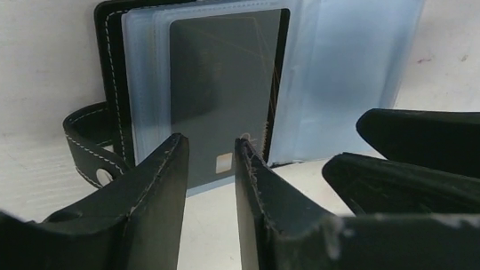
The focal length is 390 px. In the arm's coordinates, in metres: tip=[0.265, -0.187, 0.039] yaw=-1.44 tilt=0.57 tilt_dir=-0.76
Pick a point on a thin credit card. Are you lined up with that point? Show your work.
Thin credit card: pixel (228, 46)
Where the gripper would land: (188, 116)
Gap right in the picture ~ 0.019 m
Gap up in the picture ~ 0.030 m
Picture right, in the arm's axes = (cos(yaw), sin(yaw)) = (cos(-1.44), sin(-1.44)) = (0.130, -0.991)
Picture up, in the arm's axes = (-sin(yaw), cos(yaw)) = (0.991, 0.130)
Move = gap right * picture right + gap up * picture up = 0.019 * (0.130, -0.991) + 0.030 * (0.991, 0.130) = (0.032, -0.015) m
Goal = tip + move = (0.265, -0.187) + (0.032, -0.015) = (0.297, -0.202) m
Length of the move = sqrt(0.032**2 + (-0.015)**2) = 0.035 m
Lined up (within 0.02 m)? 0.035 >= 0.02, so no
